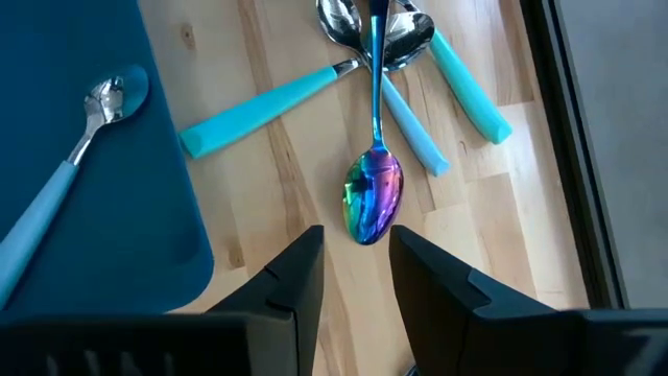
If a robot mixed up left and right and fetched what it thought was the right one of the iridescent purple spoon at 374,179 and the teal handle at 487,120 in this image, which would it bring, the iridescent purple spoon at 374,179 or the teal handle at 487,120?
the iridescent purple spoon
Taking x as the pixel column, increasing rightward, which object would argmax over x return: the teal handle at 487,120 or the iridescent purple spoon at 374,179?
the teal handle
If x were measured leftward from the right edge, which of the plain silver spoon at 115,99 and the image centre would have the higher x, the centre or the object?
the object
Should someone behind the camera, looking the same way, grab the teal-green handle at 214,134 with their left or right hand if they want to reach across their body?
right
